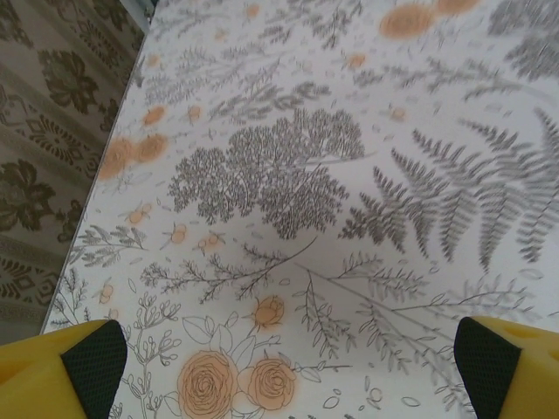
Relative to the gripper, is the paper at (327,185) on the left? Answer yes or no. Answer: no
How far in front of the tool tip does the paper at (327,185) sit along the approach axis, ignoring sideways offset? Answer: around 14.9 centimeters
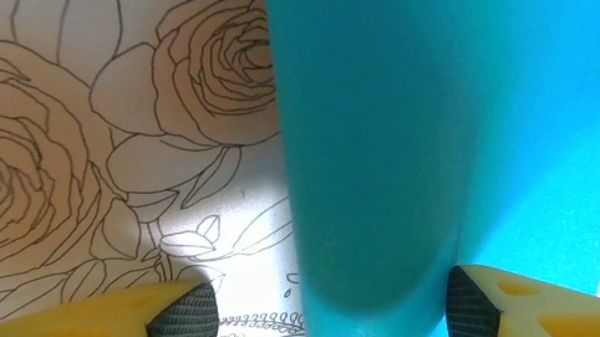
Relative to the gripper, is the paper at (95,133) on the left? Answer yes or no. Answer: yes
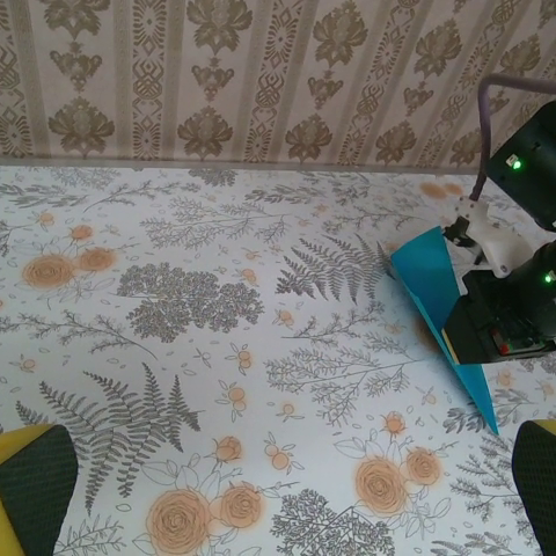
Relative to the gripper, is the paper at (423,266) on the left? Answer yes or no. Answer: no
